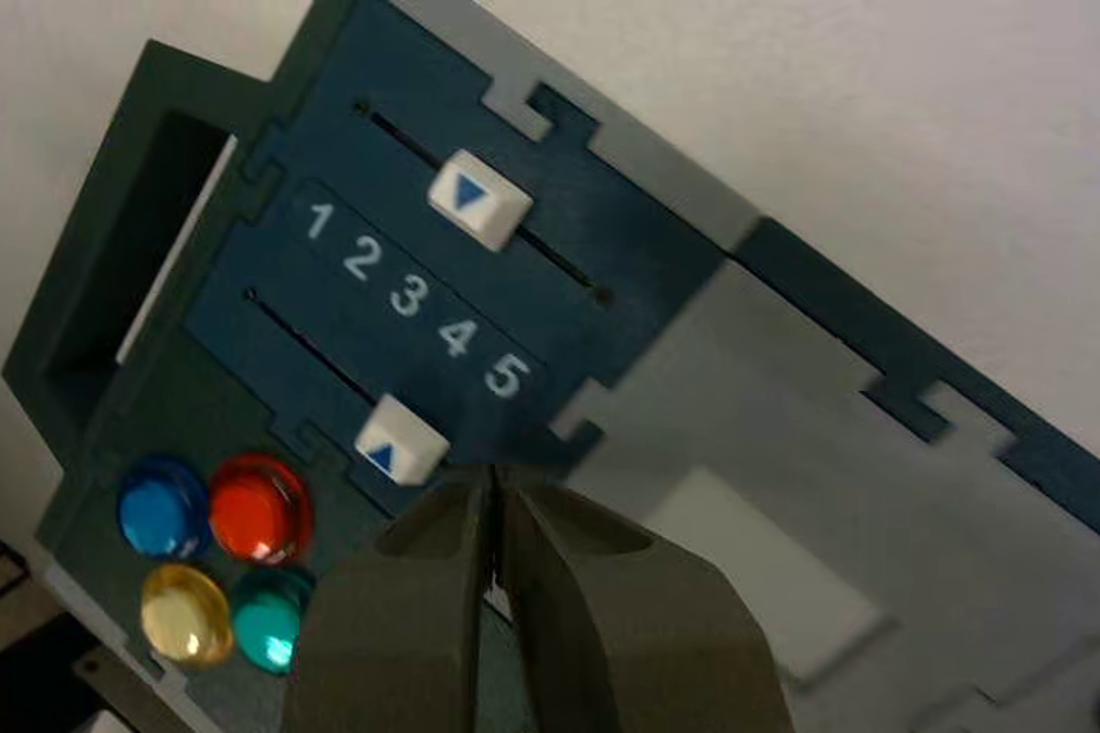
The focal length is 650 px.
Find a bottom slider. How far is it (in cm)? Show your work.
Location: (401, 440)
Edges: (367, 418), (433, 470)
Span in pixels = √((433 − 367)² + (470 − 418)²) = 84 px
True span ≈ 2.0 cm
Distance = focal length × true span / span in pixels = 650 × 2.0 / 84 = 15.5 cm
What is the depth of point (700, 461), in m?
0.142
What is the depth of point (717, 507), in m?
0.143
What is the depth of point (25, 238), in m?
0.306
